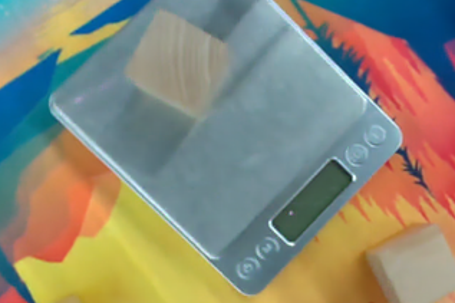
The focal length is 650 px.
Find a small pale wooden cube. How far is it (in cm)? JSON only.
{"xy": [412, 262], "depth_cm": 28.5}
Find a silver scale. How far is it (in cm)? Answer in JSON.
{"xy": [247, 174], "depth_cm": 29.3}
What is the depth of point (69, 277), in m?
0.296
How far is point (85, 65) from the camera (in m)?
0.287
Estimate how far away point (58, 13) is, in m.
0.299
